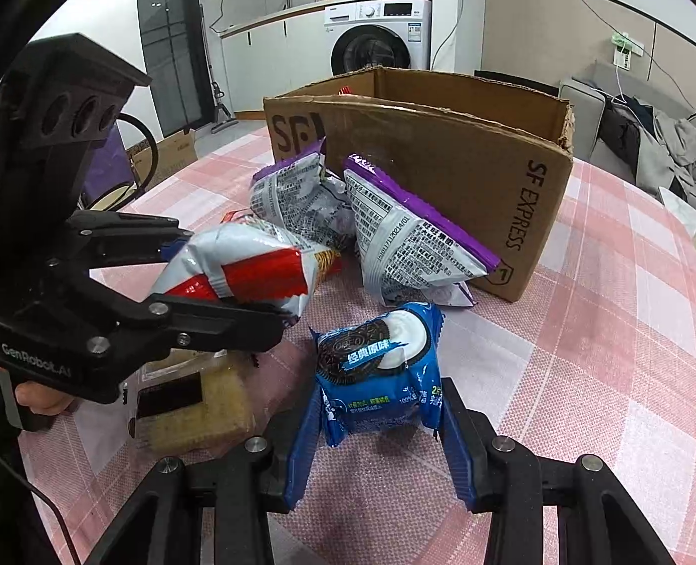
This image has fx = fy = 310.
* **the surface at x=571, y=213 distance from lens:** 292 mm
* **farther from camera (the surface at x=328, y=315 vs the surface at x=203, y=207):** The surface at x=203, y=207
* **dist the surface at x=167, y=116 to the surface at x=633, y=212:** 3325 mm
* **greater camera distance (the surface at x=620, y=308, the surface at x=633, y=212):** The surface at x=633, y=212
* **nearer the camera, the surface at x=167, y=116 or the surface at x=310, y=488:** The surface at x=310, y=488
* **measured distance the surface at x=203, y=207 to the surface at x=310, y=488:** 339 mm
